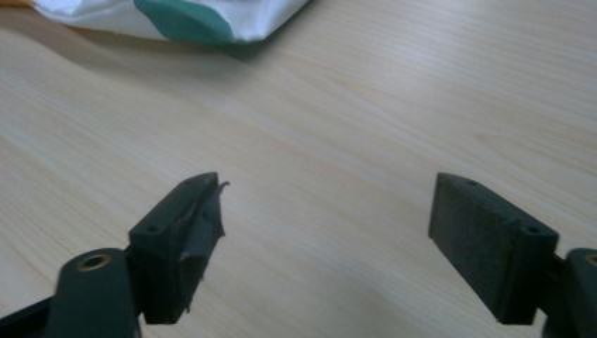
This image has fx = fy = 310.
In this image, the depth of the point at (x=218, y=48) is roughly 0.243 meters.
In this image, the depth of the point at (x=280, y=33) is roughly 0.251 meters.
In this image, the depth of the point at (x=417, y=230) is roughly 0.166 meters.
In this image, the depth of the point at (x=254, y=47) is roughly 0.243 meters.
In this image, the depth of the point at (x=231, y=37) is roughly 0.218 meters.
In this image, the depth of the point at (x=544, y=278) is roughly 0.068 meters.
